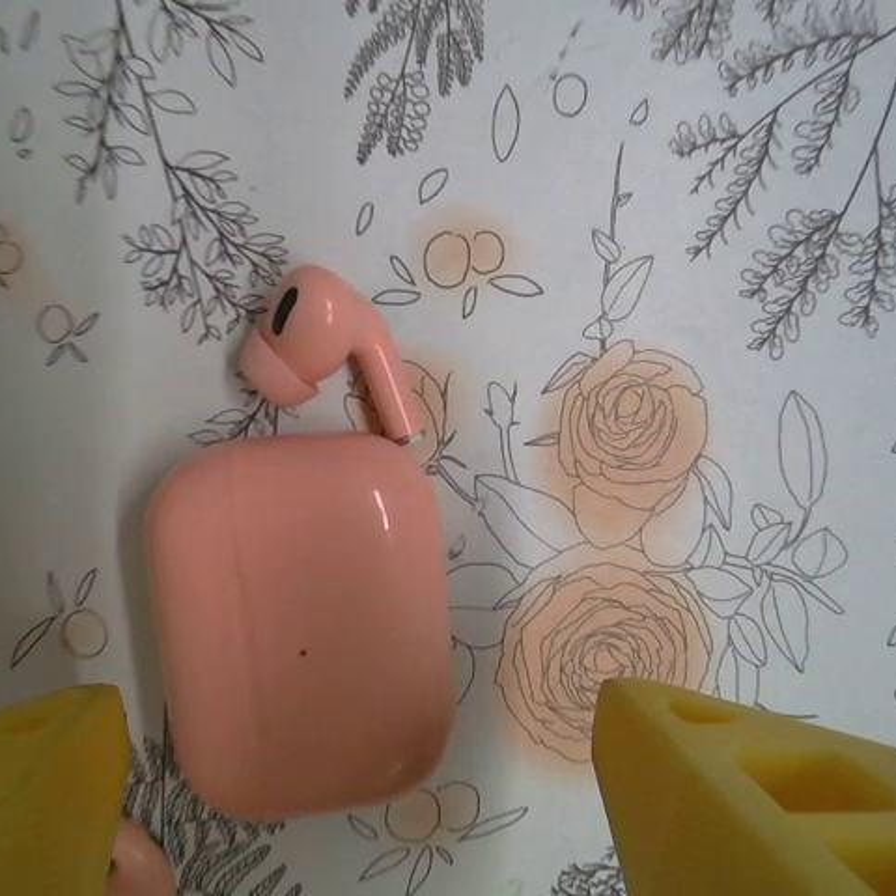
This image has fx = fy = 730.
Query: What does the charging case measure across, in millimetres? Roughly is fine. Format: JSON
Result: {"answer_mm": 43}
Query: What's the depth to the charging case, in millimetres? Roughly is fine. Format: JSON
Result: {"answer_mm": 103}
